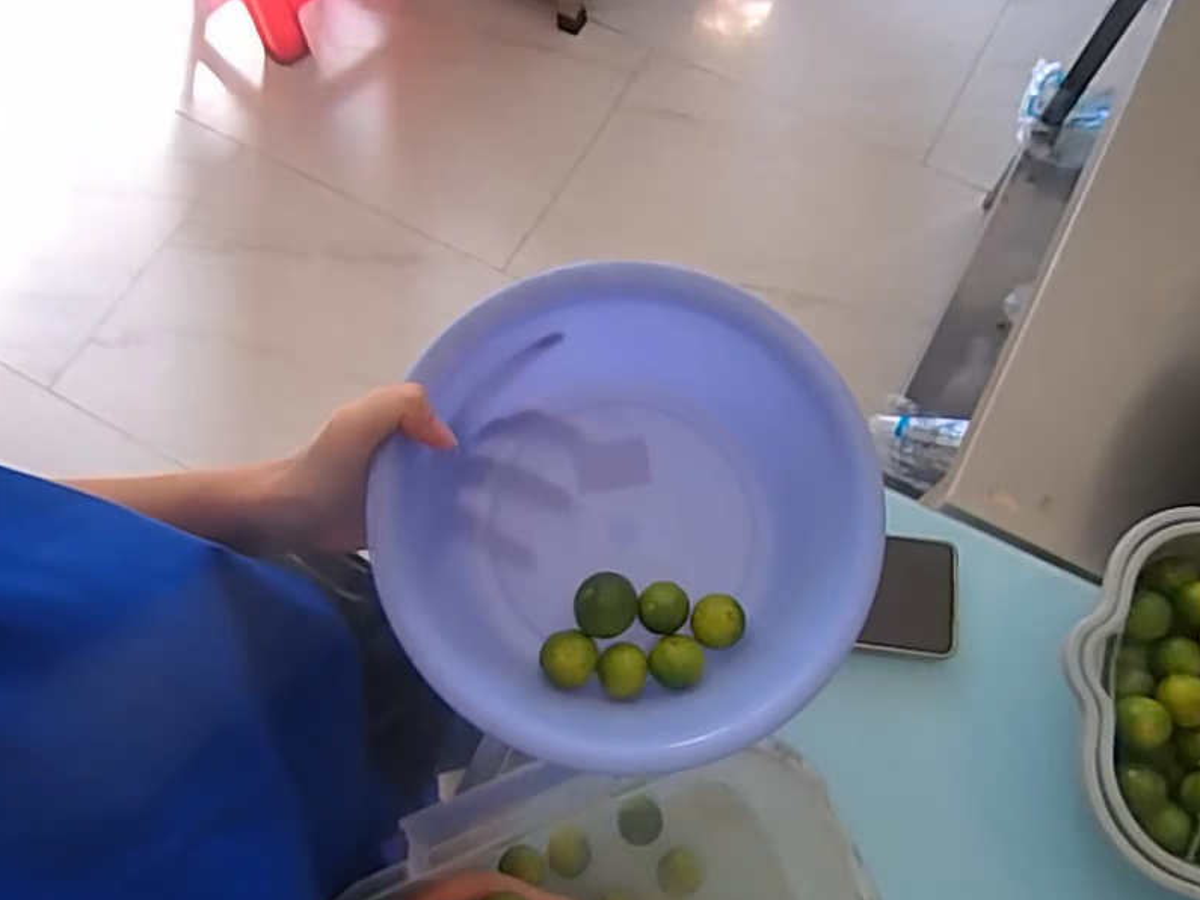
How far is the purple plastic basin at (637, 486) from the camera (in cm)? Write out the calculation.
Opposite edges: (364, 518), (885, 518)
Real size ~ 25.0 cm
Size in pixels = 885 - 364 = 521 px
Focal length ~ 850 px
Depth = focal length * real size / size in pixels = 850 * 25.0 / 521 = 40.8 cm
